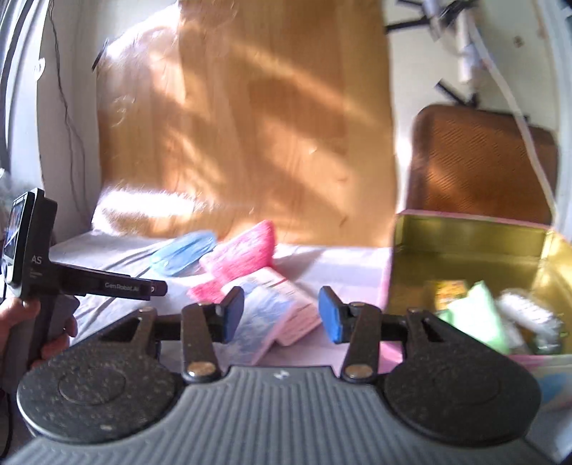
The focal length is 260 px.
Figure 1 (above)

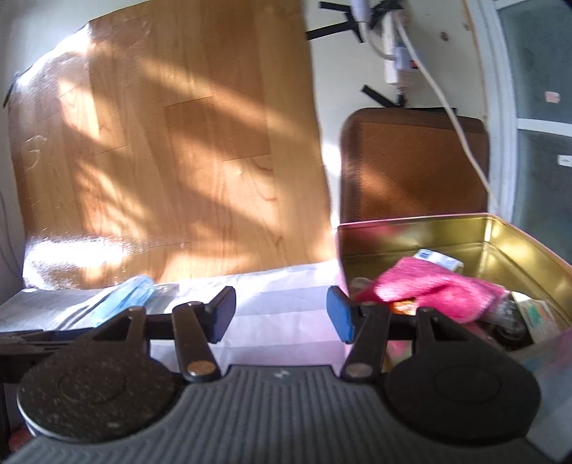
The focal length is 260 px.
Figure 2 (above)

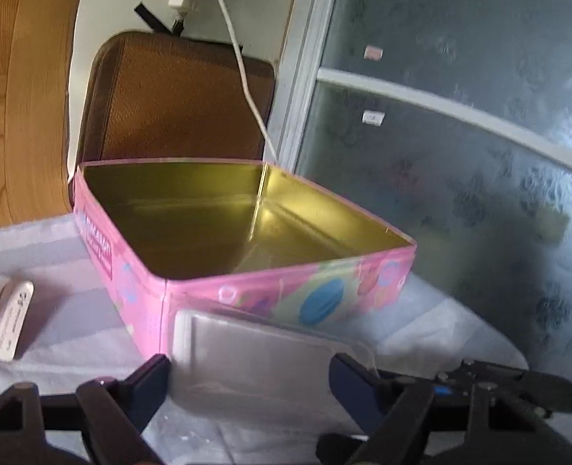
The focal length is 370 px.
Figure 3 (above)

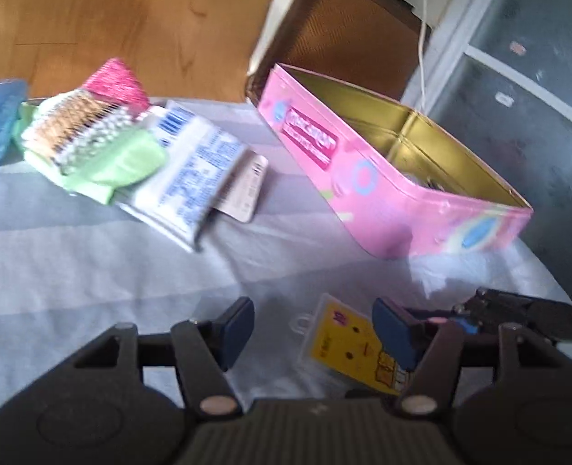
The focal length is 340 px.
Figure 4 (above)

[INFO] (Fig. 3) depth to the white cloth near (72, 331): 256 millimeters
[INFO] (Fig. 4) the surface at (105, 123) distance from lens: 207 millimeters
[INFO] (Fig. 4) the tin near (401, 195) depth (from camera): 252 millimeters
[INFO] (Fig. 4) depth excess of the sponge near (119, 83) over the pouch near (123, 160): 70 millimeters
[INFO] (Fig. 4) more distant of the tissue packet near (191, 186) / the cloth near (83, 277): The tissue packet
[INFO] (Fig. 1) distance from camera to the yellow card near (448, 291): 259 millimeters
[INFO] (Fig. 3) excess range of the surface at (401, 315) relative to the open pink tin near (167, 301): 180 millimeters
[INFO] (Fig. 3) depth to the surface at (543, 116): 437 millimeters
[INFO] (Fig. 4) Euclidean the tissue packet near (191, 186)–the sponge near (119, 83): 156 millimeters
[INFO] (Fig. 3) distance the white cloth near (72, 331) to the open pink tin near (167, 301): 103 millimeters
